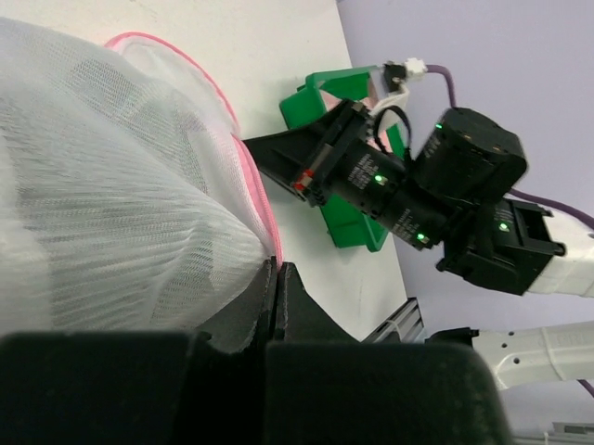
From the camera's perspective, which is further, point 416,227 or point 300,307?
point 416,227

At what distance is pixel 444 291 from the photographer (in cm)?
77.8

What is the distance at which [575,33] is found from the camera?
25.11 inches

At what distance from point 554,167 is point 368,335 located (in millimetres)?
472

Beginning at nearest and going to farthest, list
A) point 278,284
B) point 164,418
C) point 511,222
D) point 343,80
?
1. point 164,418
2. point 278,284
3. point 511,222
4. point 343,80

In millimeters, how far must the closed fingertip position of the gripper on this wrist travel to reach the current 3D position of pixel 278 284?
33

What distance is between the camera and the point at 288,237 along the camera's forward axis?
0.428m

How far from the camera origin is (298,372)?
3.2 cm

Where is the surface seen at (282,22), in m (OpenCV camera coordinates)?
(-0.020, -0.305, 0.544)

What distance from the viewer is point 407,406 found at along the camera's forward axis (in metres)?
0.030

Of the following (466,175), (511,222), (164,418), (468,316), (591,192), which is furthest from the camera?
(468,316)

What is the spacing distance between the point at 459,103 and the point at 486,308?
42.4cm

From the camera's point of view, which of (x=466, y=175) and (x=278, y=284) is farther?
(x=466, y=175)

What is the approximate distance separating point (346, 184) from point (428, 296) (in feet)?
1.858

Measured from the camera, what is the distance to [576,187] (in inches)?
25.57

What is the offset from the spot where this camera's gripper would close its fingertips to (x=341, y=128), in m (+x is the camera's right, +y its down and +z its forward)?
(0.046, -0.104, 0.174)

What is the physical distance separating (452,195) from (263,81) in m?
0.289

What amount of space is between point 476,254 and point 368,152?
0.406ft

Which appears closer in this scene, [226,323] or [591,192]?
[226,323]

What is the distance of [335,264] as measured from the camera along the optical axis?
51.5cm

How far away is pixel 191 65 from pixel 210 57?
1.54 inches

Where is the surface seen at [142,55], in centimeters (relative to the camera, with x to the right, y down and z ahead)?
(-12.7, -14.1, 29.9)

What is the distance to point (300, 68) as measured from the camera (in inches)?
22.19

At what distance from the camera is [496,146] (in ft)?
0.824

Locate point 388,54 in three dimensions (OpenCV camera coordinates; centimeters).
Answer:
(20.7, -38.2, 80.7)

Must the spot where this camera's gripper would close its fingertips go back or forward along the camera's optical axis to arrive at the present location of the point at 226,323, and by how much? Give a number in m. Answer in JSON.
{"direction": "back", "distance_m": 0.065}

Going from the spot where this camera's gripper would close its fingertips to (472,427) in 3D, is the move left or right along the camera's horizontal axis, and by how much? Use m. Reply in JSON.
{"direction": "right", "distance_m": 0.020}
